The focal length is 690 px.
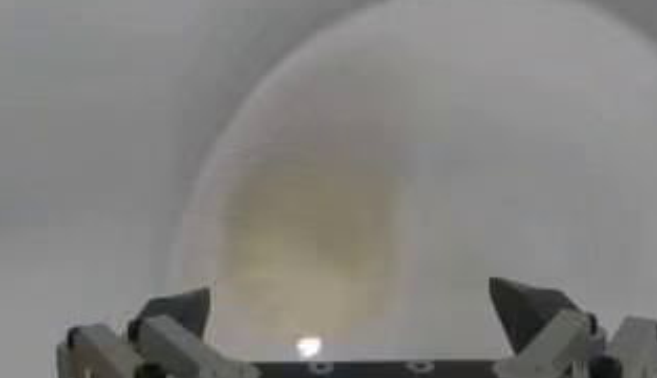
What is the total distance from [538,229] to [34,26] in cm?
26.6

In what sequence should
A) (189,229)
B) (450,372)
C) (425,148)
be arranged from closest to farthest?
1. (450,372)
2. (189,229)
3. (425,148)

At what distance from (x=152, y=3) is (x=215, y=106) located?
0.056m

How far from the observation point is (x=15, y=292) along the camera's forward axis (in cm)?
31.3

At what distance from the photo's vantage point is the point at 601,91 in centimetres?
35.2

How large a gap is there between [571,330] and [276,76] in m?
0.176

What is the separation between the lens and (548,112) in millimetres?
353

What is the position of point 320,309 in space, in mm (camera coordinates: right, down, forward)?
(-4, 58, 339)

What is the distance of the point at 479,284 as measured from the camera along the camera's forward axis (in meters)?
0.360

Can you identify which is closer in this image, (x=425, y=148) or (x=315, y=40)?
(x=315, y=40)

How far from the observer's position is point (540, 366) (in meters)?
0.164

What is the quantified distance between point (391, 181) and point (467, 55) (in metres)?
0.071

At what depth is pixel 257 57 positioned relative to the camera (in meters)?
0.327

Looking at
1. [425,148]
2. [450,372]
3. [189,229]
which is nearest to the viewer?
[450,372]

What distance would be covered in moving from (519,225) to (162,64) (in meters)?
0.197

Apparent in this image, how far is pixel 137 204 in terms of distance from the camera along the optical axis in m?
0.321

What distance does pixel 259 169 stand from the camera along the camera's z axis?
316 millimetres

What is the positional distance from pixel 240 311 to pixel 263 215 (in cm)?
4.6

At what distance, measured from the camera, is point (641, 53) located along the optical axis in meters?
0.345

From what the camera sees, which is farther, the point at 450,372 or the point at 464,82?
the point at 464,82

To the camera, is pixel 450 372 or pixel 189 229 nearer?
pixel 450 372

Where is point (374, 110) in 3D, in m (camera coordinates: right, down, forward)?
(0.022, -0.038, 0.330)

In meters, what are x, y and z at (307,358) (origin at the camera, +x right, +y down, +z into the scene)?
(-0.010, 0.081, 0.339)
